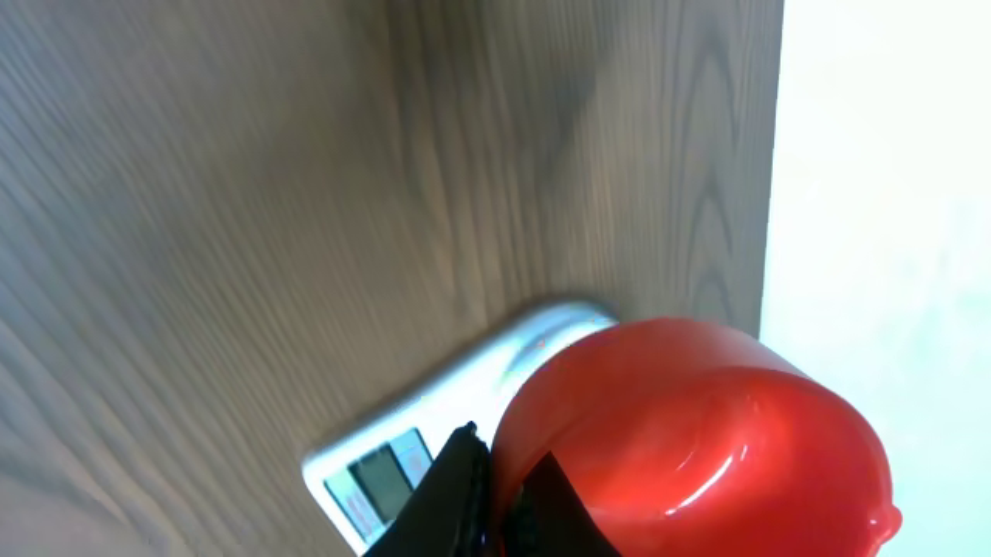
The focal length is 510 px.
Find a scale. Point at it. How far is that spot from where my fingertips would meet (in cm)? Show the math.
Where the fingertips would meet: pixel (495, 457), depth ~ 9.5 cm
Scale: pixel (363, 472), depth ~ 26.9 cm
Forward = object depth - fingertip depth = 26.9 - 9.5 = 17.4 cm
Right of the fingertips ~ -7.2 cm
Down from the fingertips ~ 7.0 cm
Distance = sqrt(forward**2 + right**2 + down**2) = sqrt(17.4**2 + (-7.2)**2 + 7.0**2) = 20.1 cm
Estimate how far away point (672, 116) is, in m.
0.353
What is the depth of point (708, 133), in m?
0.386
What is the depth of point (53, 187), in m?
0.168
